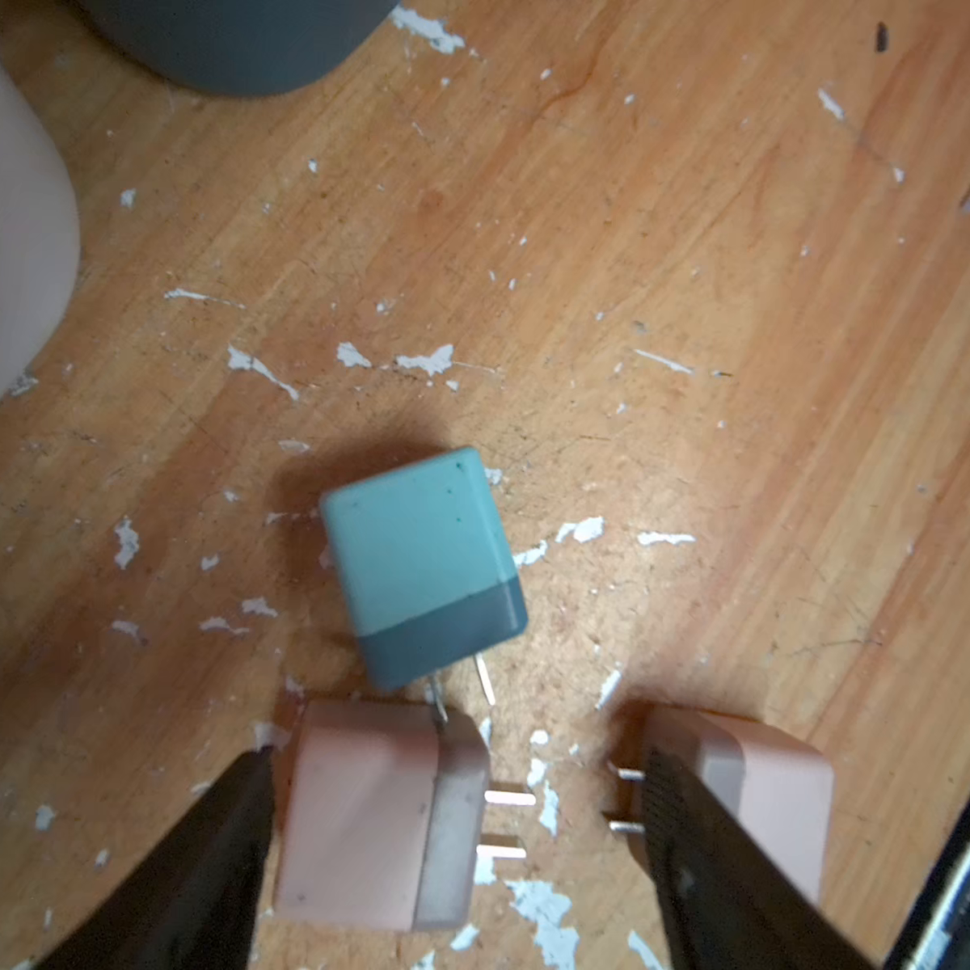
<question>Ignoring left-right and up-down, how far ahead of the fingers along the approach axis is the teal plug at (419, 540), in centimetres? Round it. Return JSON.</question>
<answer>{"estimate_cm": 4}</answer>
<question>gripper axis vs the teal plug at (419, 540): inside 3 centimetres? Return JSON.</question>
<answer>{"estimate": true}</answer>
